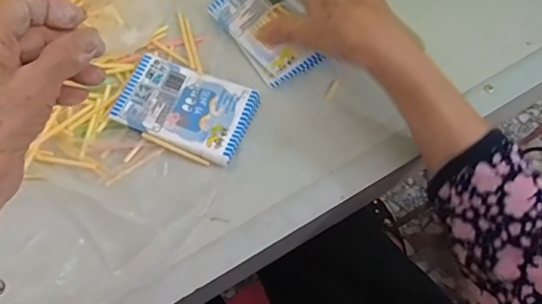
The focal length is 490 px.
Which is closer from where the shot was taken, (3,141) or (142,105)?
(3,141)

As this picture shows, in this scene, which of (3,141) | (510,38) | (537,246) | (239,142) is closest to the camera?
(3,141)

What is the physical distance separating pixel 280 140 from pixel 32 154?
0.199 meters

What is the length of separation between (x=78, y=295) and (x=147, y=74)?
18.6 centimetres

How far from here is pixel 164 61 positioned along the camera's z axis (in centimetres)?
42.0

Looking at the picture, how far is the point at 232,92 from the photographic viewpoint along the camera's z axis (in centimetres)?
40.7

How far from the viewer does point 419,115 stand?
343 millimetres

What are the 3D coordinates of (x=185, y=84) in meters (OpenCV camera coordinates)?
(-0.072, -0.057, 0.412)

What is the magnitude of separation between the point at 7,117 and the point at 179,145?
16.4 cm

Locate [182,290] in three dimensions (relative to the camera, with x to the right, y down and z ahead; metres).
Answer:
(-0.063, 0.099, 0.346)

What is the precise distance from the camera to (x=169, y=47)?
17.04 inches

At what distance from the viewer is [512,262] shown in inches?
12.81

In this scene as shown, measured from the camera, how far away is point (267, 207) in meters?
0.375

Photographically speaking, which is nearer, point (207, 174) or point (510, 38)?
point (207, 174)

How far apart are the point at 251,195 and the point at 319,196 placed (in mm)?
52

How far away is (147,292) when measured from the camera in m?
0.340

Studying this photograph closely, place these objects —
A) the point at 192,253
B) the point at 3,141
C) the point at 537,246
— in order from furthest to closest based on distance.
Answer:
the point at 192,253 → the point at 537,246 → the point at 3,141

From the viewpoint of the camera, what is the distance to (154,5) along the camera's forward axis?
42.9cm

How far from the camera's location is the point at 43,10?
28.8 cm

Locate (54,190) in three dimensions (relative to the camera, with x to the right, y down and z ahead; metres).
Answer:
(-0.168, 0.030, 0.371)

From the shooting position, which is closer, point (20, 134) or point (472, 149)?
point (20, 134)

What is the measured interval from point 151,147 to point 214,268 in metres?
0.109

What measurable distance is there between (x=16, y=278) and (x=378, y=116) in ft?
0.980
